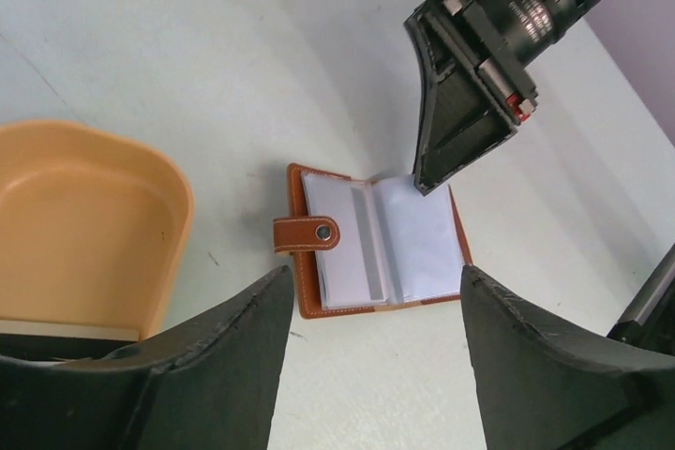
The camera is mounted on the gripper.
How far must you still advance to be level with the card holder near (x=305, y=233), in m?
0.068 m
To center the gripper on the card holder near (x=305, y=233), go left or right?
left
